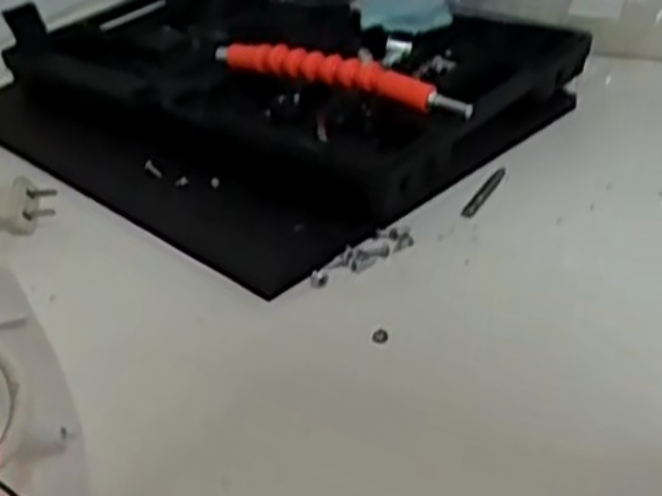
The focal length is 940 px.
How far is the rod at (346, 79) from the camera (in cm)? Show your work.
Edge pixels: (216, 49), (472, 107)
True span ≈ 14.9 cm
Apparent span = √((472 − 216)² + (107 − 49)²) = 262 px
Distance = focal length × true span / apparent span = 940 × 14.9 / 262 = 53.5 cm
